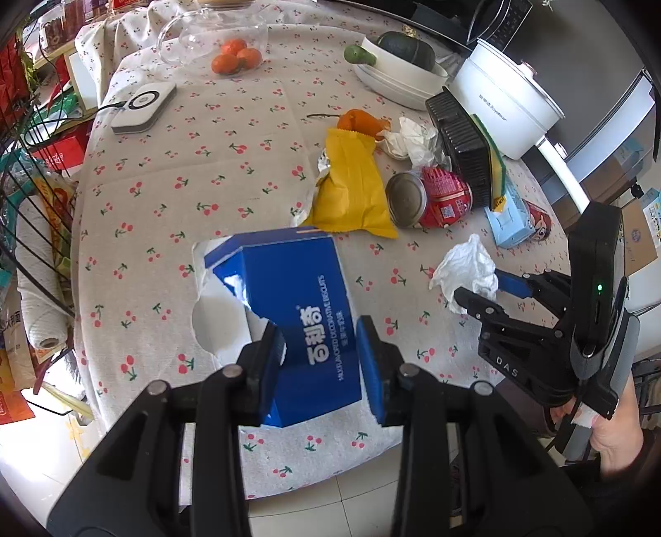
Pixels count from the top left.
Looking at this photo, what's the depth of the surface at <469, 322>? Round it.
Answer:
About 0.21 metres
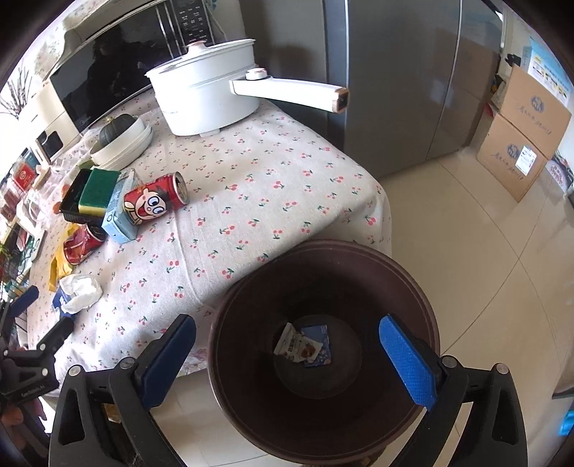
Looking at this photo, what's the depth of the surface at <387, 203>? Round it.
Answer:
About 0.30 metres
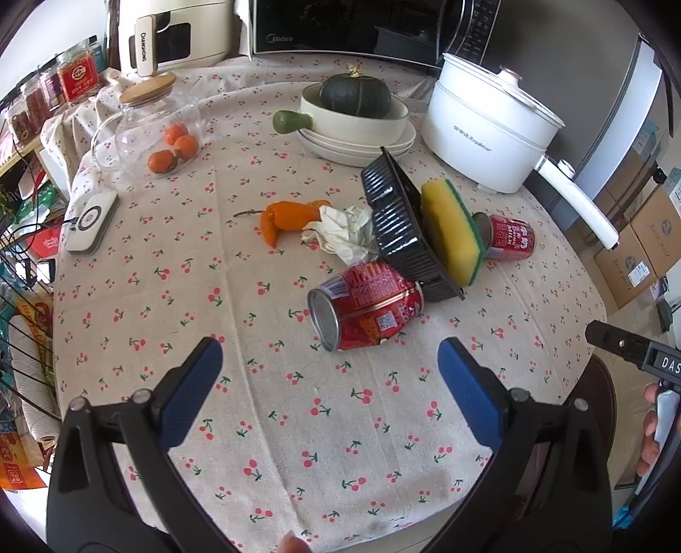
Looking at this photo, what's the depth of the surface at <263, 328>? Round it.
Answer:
About 0.21 metres
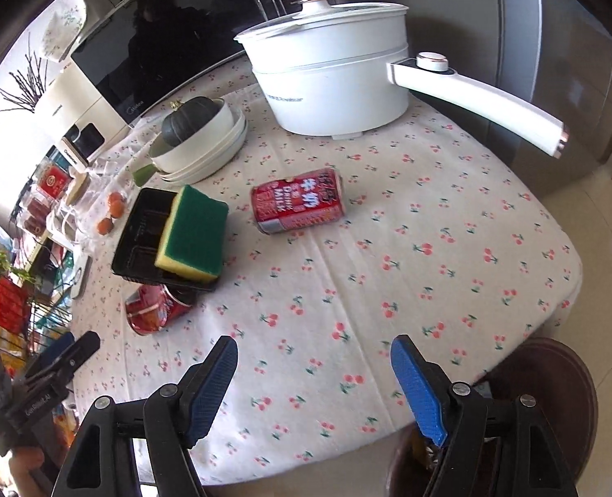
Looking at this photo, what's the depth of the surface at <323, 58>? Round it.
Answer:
About 0.22 metres
